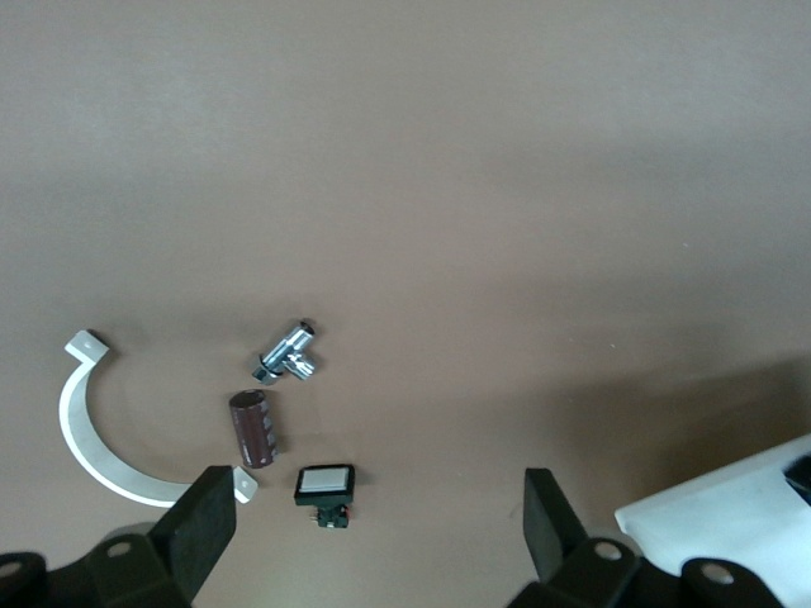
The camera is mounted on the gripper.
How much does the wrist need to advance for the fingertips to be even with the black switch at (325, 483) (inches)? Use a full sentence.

Counting only the direction the gripper points, the black switch at (325, 483) is ahead of the jaw tips by 9.9 in.

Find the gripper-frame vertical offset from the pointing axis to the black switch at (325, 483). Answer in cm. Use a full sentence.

The up/down move of the end effector in its own frame that lines it up with the black switch at (325, 483) is 11.1 cm down.

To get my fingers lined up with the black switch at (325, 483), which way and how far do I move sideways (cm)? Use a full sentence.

The TCP must translate sideways to align with the black switch at (325, 483), by 6.4 cm left.

